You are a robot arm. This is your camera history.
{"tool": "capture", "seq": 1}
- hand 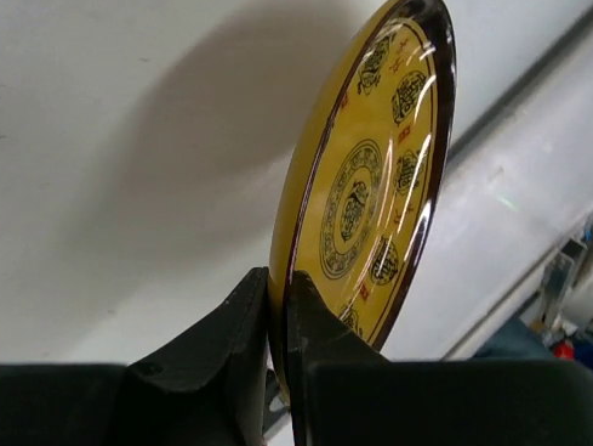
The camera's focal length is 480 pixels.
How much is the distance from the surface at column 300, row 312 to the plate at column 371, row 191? ~10.4 centimetres.
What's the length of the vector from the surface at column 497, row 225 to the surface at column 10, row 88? ~44.8 centimetres.
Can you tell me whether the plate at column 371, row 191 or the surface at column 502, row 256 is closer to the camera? The plate at column 371, row 191.
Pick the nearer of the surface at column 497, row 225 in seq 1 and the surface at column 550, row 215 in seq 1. The surface at column 497, row 225 in seq 1.
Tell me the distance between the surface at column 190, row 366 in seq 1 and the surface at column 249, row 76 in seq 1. ~12.9 centimetres.
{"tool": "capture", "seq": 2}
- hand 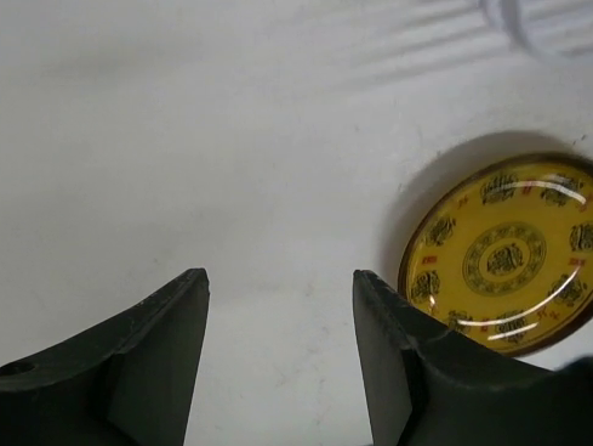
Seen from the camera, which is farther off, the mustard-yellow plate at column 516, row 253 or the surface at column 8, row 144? The mustard-yellow plate at column 516, row 253.
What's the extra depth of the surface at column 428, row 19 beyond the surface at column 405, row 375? ~16.0 centimetres.
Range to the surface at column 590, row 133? ~27.3 centimetres.
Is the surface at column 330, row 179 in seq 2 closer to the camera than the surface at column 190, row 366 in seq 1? No.
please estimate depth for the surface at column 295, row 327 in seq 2 ~31.6 centimetres.
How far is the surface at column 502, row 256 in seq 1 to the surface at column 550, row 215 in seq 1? ~9.5 centimetres.
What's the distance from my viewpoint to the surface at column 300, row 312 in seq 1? ~10.4 centimetres.
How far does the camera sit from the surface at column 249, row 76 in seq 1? ~17.8 centimetres.
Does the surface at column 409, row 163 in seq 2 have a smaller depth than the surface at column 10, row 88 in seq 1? No.
